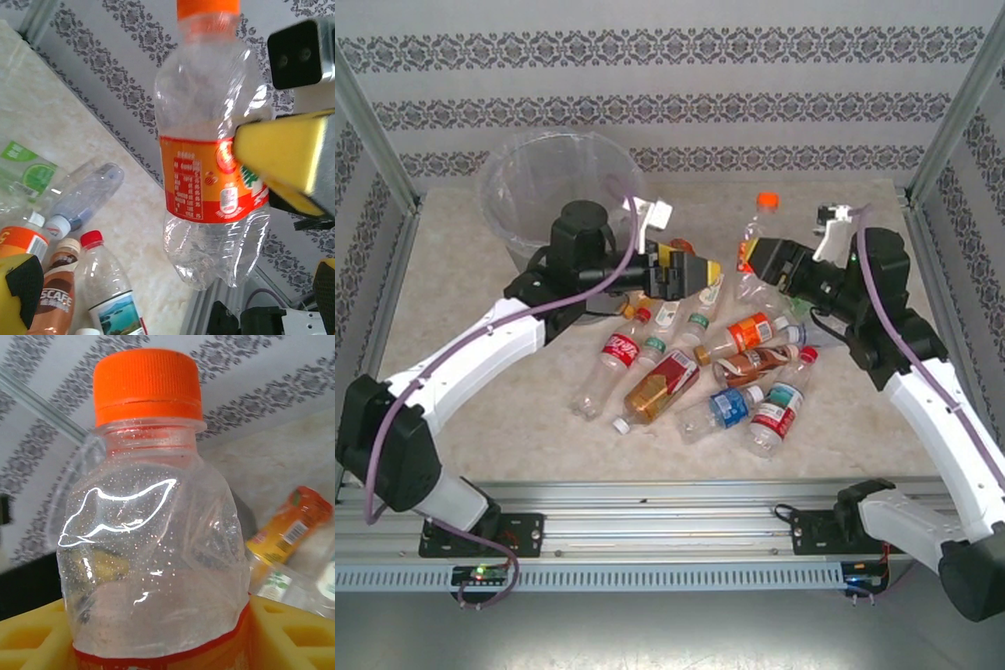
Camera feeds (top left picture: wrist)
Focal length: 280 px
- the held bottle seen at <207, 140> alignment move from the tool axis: right by 1.3 centimetres / up by 3.0 centimetres
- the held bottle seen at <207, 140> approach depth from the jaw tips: 4.8 centimetres
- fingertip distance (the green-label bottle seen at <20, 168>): 35.4 centimetres
